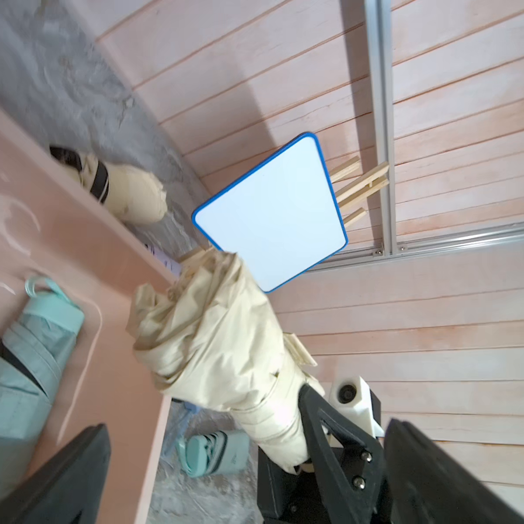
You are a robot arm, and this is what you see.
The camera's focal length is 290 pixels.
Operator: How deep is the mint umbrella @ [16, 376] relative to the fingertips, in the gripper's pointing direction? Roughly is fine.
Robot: 11 centimeters
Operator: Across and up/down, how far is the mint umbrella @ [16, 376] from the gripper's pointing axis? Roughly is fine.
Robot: left by 19 centimeters, down by 9 centimeters
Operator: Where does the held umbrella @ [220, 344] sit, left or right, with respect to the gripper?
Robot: left
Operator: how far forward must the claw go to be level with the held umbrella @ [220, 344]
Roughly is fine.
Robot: 6 centimeters
